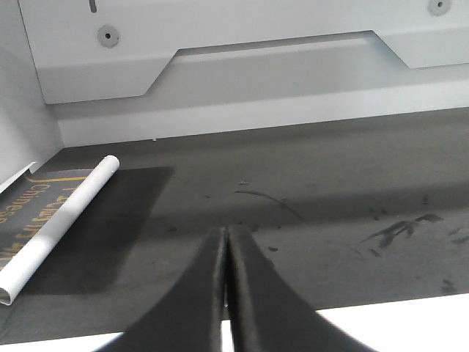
Per the wrist feed, pointing the jaws at the white tube at (25, 263) needs a move down.
Relative to my fingers, the white tube at (25, 263) is on my left.
Along the tool axis, the white tube at (25, 263) sits beyond the tool tip by 10.6 in.
